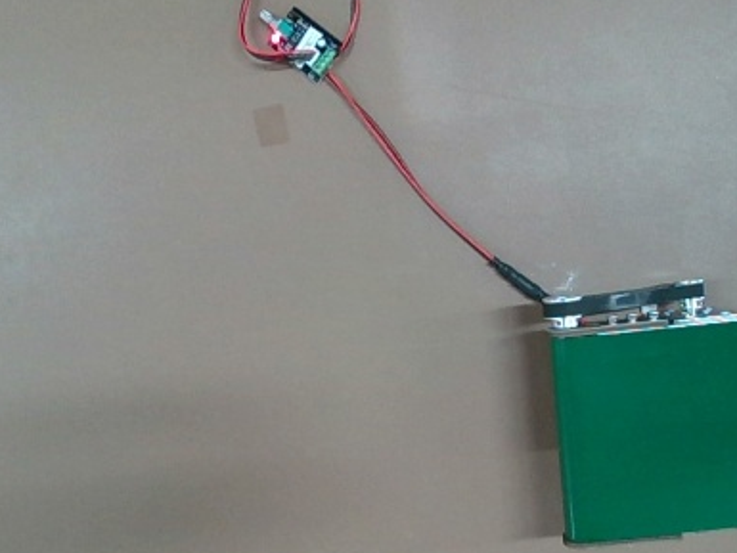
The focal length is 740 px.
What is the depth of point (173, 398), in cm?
59.8
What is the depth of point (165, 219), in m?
0.58
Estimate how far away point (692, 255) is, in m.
0.57
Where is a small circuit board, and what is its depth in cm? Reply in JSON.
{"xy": [295, 33], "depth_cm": 55.8}
